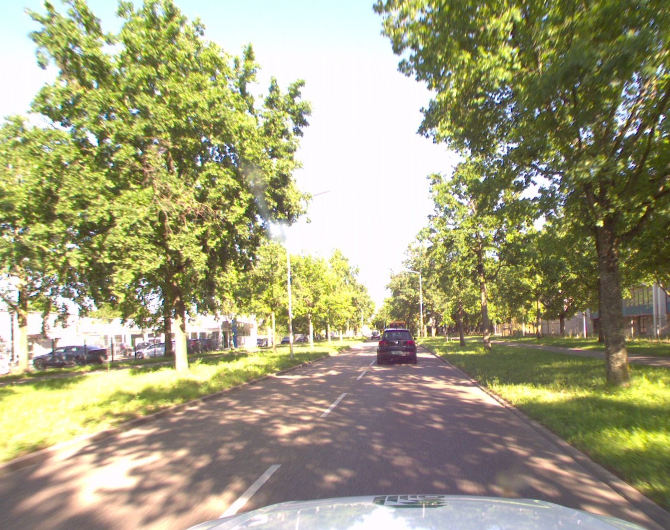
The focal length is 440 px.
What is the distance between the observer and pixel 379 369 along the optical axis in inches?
680

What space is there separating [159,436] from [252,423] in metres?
1.43

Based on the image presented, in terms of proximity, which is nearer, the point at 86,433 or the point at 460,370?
the point at 86,433

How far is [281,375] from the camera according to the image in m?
17.3

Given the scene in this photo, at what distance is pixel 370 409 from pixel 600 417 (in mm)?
4093

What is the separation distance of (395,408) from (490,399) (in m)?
2.25

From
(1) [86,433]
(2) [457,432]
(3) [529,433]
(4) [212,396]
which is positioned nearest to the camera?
(3) [529,433]

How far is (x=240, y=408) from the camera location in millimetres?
9646

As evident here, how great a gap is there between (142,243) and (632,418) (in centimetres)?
1253

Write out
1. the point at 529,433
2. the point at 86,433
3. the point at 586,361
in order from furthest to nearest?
the point at 586,361 > the point at 86,433 > the point at 529,433

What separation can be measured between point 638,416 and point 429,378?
797cm

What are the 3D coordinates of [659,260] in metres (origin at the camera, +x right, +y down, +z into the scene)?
(13.51, -0.30, 16.61)

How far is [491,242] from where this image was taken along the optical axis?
23.1 meters

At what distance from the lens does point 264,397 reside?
11007 mm

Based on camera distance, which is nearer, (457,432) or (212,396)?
(457,432)

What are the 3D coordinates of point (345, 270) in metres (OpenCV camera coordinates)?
(1.64, 0.72, 52.14)

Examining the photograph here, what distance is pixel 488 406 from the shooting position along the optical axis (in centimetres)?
791

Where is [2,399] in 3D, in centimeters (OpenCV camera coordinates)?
(-804, 335, 1190)

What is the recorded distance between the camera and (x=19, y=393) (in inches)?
532

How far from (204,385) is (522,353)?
1470cm

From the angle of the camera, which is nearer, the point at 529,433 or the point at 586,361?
the point at 529,433

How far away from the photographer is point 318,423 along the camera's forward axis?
23.6 feet

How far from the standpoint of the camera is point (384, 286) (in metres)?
66.6
